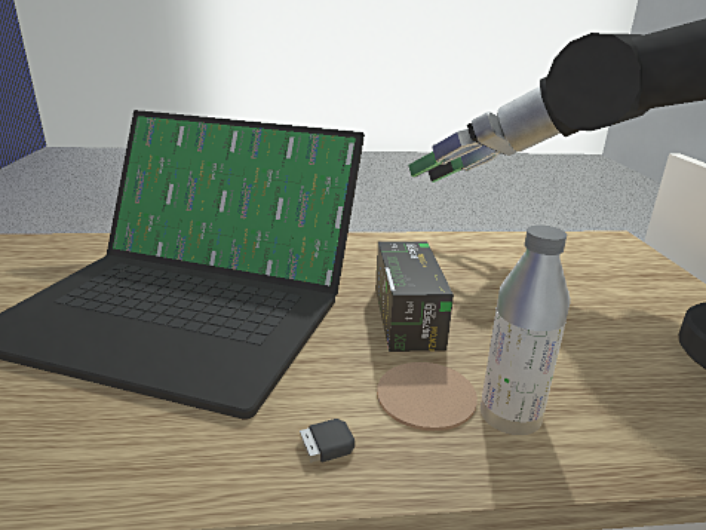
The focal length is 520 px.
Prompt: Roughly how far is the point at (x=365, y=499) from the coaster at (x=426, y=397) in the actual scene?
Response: ~5.0 inches

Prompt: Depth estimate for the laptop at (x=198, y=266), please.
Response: ~27.5 inches

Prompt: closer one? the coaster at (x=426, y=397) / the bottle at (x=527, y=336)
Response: the bottle

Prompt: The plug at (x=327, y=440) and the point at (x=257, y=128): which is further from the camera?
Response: the point at (x=257, y=128)

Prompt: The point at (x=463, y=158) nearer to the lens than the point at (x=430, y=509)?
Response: no

